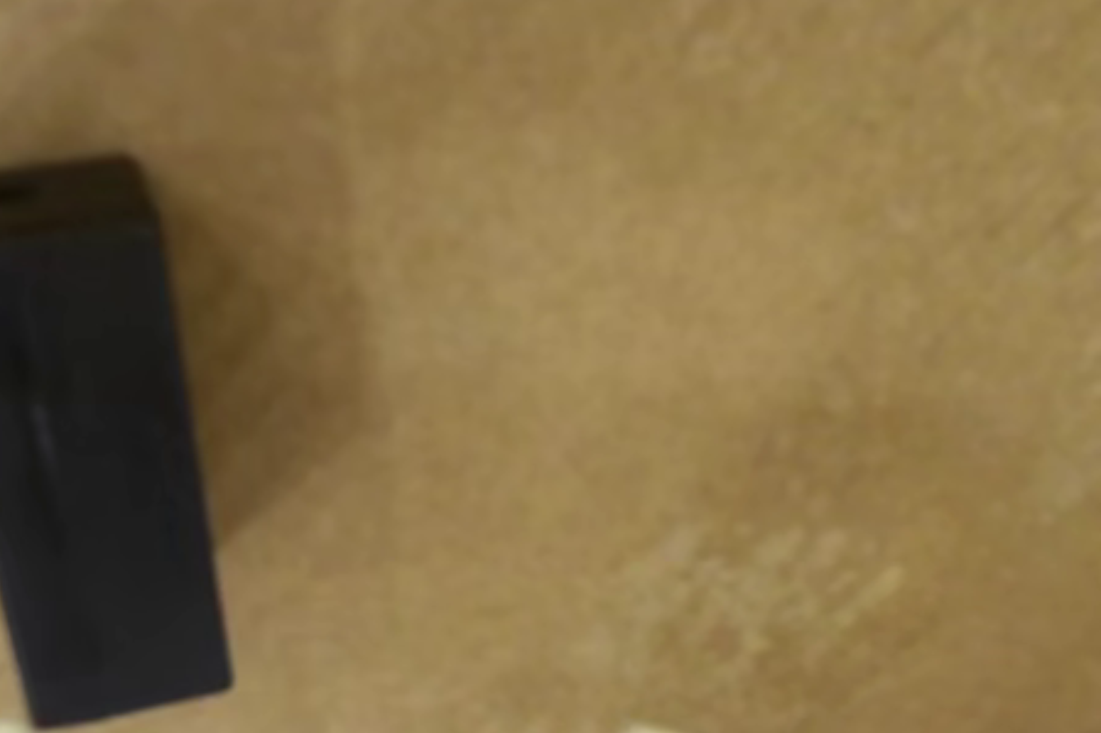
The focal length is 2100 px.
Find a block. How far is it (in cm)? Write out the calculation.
Position in the image: (72, 437)
Edge pixels: (23, 170), (114, 717)
Size in the image = √((114 - 23)² + (717 - 170)²) = 555 px
Actual size ≈ 4.2 cm
Distance = focal length × actual size / size in the image = 2100 × 4.2 / 555 = 15.9 cm
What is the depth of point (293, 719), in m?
0.191
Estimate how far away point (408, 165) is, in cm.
16.7
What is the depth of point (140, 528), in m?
0.152
